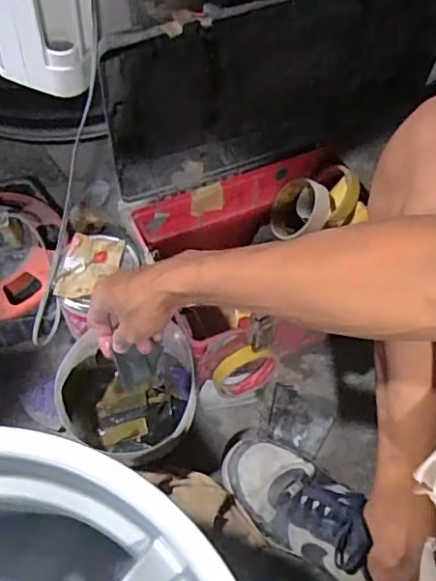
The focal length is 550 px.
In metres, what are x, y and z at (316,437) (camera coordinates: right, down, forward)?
(0.122, 0.183, 0.681)

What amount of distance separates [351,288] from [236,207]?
363 millimetres

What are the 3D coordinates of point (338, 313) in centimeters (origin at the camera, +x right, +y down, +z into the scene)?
(8.4, 1.6, 38.6)

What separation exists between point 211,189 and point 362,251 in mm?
327

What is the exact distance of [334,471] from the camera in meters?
0.66

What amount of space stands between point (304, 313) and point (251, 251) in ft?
0.21

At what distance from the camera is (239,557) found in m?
0.58

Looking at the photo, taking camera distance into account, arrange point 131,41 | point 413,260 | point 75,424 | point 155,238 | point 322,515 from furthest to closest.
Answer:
point 155,238, point 75,424, point 322,515, point 131,41, point 413,260

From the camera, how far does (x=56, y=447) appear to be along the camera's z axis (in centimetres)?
42.4

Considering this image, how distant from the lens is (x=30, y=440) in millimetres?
425

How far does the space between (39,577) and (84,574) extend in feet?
0.16

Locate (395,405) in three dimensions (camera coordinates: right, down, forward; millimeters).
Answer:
(152, 99, 470)

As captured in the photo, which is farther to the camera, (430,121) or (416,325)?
(430,121)

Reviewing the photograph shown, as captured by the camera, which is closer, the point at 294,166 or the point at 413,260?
the point at 413,260

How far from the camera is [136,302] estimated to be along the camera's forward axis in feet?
1.59

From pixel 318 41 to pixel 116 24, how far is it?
0.711 ft

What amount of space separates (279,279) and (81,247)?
310 mm

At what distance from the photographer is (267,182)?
0.71 meters

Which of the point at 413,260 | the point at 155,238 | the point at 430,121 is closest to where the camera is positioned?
the point at 413,260

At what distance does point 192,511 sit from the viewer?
59.8 centimetres

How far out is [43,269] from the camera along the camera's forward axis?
2.236 ft

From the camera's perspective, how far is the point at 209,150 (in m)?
0.67

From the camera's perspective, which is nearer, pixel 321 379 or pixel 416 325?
pixel 416 325
